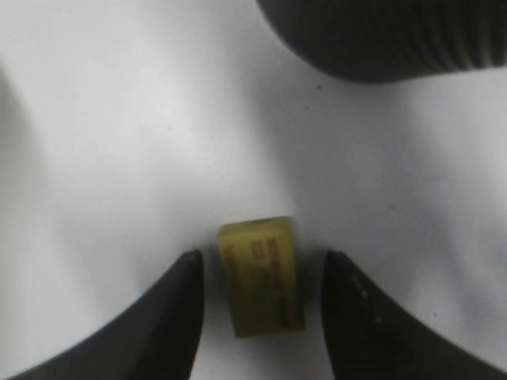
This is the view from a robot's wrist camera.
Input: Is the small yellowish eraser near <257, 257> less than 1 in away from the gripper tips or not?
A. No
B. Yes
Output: B
